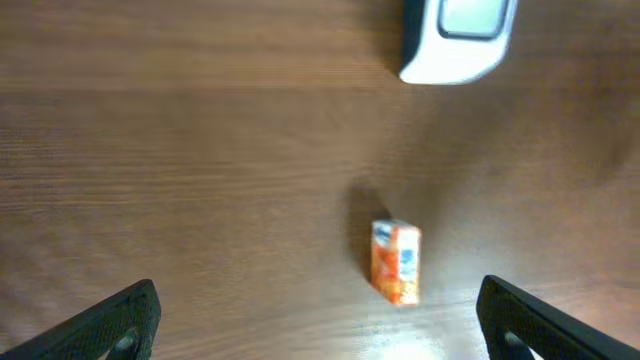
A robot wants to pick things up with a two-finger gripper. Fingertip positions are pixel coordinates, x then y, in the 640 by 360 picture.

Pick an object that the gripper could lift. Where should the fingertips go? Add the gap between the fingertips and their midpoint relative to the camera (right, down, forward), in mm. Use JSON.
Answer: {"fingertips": [[362, 273], [420, 252]], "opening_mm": 67, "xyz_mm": [74, 85, 337]}

